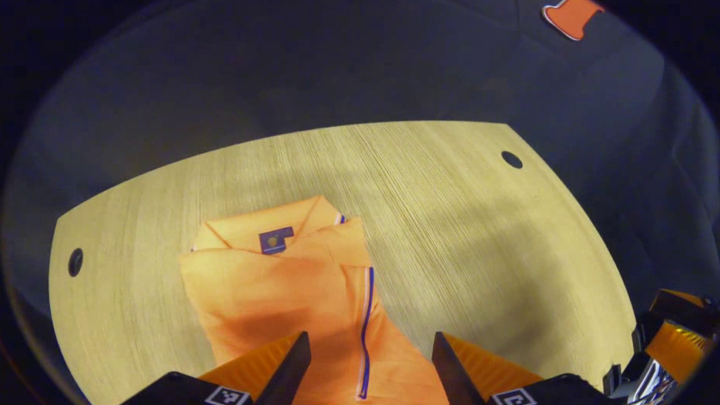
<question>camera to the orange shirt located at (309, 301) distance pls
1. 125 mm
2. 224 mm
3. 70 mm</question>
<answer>2</answer>
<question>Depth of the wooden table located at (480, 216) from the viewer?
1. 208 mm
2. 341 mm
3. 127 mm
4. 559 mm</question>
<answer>2</answer>
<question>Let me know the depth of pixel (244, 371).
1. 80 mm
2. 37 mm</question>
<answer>1</answer>
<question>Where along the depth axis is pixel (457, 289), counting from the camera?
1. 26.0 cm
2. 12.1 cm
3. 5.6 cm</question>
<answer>1</answer>
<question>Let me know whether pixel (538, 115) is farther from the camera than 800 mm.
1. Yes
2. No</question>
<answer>2</answer>
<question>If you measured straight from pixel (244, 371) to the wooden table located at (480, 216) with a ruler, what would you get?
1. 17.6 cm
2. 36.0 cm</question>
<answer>2</answer>
